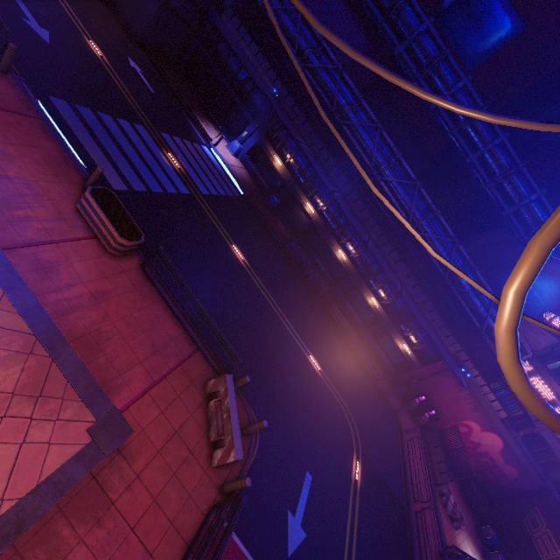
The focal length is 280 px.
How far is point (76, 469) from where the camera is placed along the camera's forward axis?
5.84 m

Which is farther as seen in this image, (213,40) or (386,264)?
(213,40)

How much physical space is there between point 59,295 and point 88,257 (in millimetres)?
1659

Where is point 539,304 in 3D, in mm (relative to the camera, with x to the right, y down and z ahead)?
(26523, 2460, 28625)

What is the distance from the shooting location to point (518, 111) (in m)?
37.2

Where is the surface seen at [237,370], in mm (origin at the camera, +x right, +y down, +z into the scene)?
(-1724, 3679, 11375)

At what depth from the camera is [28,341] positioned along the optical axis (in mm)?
6355

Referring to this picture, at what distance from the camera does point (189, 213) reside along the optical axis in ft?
48.5

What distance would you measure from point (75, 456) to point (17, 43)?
52.1ft

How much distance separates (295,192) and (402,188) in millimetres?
8731

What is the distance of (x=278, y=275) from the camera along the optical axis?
19453mm

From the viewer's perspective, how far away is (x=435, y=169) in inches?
1556

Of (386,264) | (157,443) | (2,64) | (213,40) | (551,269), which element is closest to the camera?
(157,443)

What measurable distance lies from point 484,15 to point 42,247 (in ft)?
133

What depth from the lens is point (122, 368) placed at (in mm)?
7676

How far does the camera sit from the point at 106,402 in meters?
6.92

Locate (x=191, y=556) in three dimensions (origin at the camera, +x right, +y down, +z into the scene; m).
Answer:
(-2.10, 6.53, 6.62)

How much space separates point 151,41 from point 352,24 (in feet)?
53.5

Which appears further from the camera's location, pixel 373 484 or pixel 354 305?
pixel 354 305

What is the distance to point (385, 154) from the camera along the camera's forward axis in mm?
21359

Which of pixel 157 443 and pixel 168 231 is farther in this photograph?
pixel 168 231

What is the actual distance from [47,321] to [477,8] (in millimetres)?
41586

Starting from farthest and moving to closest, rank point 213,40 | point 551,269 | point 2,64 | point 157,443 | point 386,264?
point 551,269, point 213,40, point 386,264, point 2,64, point 157,443
